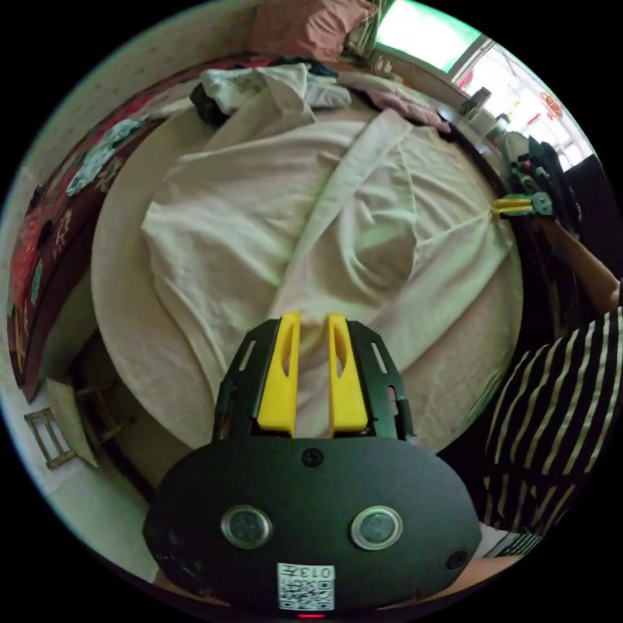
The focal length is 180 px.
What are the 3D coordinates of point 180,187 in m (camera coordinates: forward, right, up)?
(0.162, -0.176, 0.169)

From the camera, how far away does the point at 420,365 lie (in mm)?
201

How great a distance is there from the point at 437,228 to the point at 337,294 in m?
0.194

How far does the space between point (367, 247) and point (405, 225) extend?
0.054 m

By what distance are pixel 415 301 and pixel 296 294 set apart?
0.142m

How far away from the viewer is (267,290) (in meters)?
0.174

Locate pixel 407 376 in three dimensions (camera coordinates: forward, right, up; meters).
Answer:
(0.197, 0.112, -0.073)

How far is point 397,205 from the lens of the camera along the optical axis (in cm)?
20.8

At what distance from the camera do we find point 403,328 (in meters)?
0.197

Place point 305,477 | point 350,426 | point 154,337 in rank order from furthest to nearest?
1. point 154,337
2. point 350,426
3. point 305,477

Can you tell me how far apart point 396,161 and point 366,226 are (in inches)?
6.57

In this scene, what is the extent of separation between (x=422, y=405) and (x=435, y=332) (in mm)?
97

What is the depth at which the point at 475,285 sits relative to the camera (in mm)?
217

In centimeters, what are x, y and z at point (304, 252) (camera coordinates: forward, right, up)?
(17.9, -1.0, 6.6)

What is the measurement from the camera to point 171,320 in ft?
0.519

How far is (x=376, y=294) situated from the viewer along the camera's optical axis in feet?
0.631

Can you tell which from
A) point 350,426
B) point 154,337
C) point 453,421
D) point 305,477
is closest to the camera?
point 305,477

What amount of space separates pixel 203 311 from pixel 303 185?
0.188 metres

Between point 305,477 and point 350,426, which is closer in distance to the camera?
point 305,477

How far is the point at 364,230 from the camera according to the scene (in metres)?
0.197

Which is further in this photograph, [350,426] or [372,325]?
[372,325]

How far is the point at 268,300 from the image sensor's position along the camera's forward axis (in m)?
0.173
